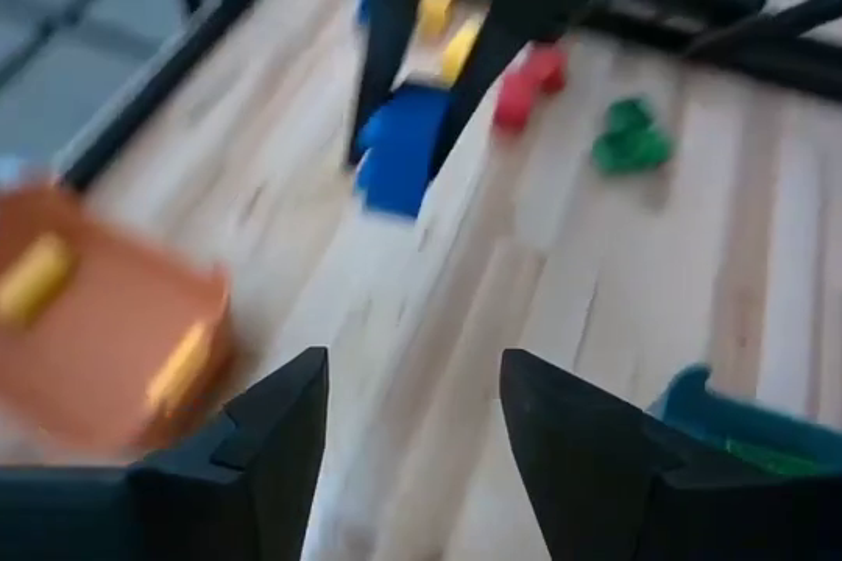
With the camera turned upside down around its lens axis, which side of the blue block at pixel (396, 137) would the yellow block at pixel (30, 282) be on, right or left? Format: JSON
Answer: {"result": "right"}
Does a rightward nudge carry the yellow block at pixel (30, 282) away from the centre or toward the centre of the image? Format: JSON
Answer: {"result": "toward the centre"}
Rebuilding this photo as paper cutout layers, should the blue block at pixel (396, 137) be placed in front of the yellow block at pixel (30, 282)? Format: JSON
Answer: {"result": "yes"}
Flicking between left and right images of a stereo camera here, which would appear to jump less: the blue block at pixel (396, 137) or the yellow block at pixel (30, 282)? Format: JSON
Answer: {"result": "the yellow block"}
If pixels are streamed from the bottom row upward, does the yellow block at pixel (30, 282) arrive before the blue block at pixel (396, 137)? Format: JSON
Answer: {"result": "yes"}
